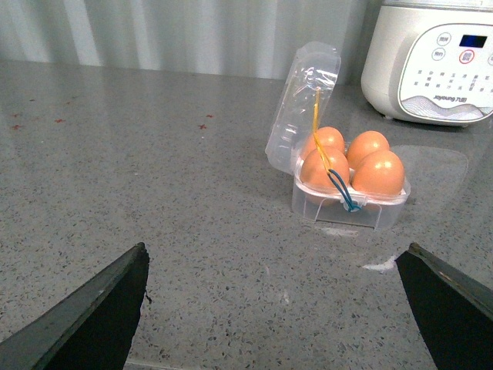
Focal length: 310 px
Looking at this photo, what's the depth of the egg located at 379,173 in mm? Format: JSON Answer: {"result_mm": 252}
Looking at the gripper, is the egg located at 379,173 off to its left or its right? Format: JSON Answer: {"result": "right"}
